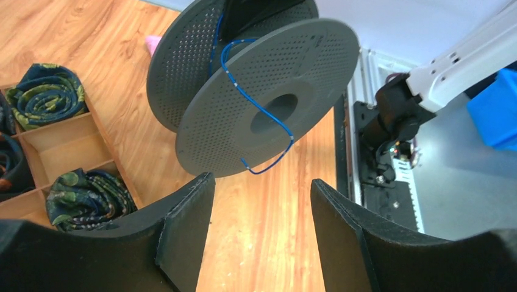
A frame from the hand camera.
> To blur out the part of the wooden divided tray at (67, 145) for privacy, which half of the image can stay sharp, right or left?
Right.
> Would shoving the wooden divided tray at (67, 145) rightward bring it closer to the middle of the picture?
Yes.
